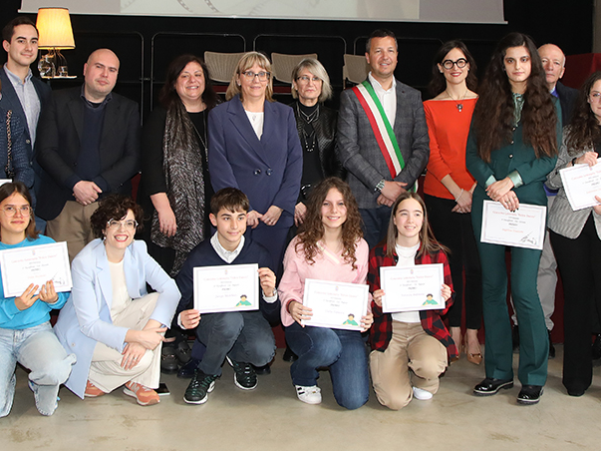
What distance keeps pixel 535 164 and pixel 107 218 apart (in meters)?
1.78

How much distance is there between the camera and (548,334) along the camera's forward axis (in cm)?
366

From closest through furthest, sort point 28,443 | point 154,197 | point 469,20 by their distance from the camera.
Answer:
1. point 28,443
2. point 154,197
3. point 469,20

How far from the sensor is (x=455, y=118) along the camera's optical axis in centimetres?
361

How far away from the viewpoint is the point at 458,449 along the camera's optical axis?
114 inches

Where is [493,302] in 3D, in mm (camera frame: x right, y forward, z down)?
(826, 3381, 326)

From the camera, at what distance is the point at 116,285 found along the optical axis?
3399 millimetres

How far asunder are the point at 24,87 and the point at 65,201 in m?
0.61

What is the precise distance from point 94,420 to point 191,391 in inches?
15.7

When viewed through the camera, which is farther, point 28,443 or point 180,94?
point 180,94

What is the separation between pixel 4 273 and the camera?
3.16 metres

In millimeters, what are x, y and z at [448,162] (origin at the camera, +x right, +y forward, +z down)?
(689, 3656, -297)

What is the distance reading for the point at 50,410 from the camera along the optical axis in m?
3.25

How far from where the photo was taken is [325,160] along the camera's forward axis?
12.8 ft

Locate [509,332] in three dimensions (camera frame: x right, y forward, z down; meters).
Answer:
(0.90, 3.42, 0.46)

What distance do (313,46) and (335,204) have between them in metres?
5.14

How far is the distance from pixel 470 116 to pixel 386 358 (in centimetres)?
117

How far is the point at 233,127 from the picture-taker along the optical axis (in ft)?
11.6

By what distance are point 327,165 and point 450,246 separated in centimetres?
74

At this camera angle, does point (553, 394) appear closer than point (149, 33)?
Yes

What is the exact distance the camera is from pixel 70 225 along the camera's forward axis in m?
3.70

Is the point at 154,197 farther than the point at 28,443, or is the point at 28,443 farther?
the point at 154,197

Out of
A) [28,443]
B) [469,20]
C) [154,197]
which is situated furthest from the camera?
[469,20]
